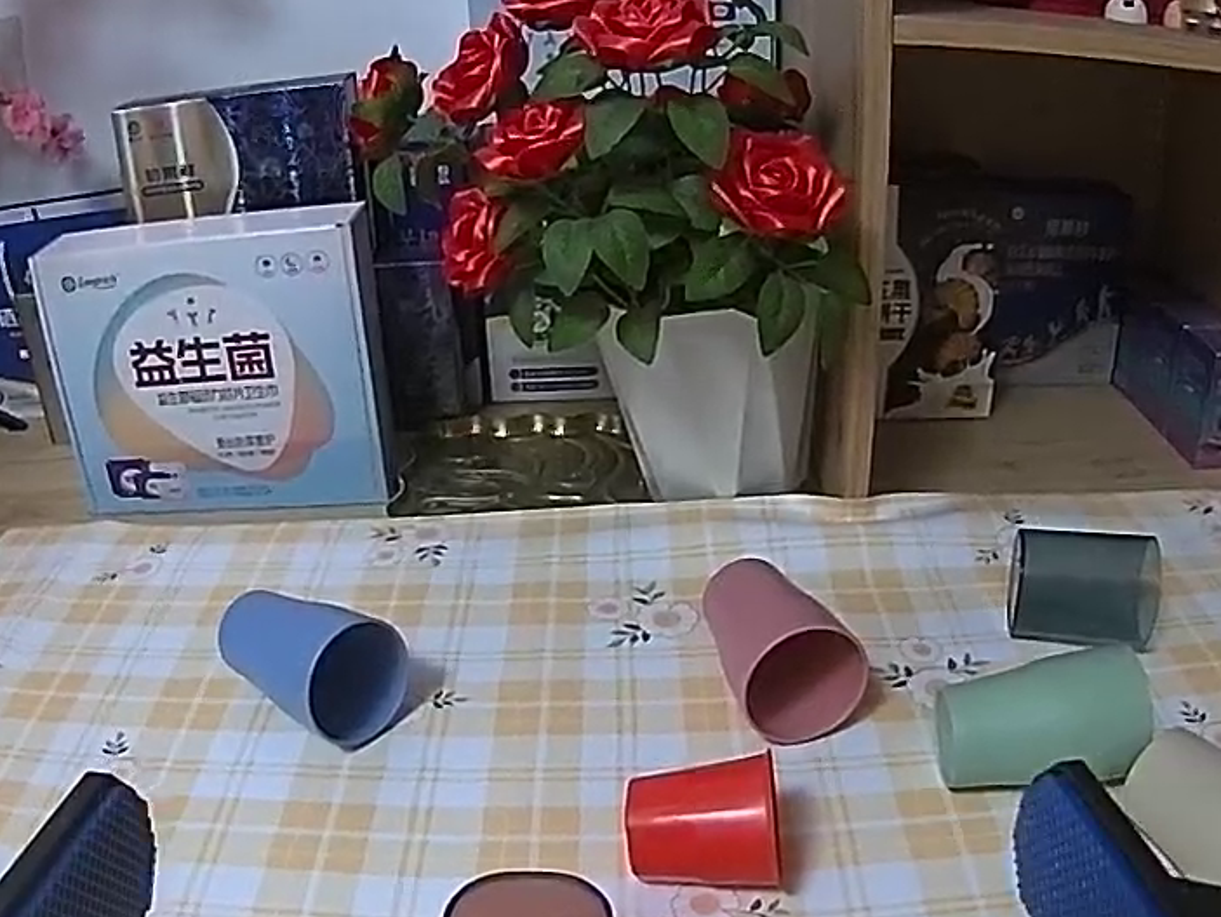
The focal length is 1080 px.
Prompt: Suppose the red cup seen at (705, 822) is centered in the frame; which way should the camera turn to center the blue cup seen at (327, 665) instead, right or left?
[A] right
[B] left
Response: B

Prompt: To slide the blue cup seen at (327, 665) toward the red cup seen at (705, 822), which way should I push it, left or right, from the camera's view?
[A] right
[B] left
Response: A

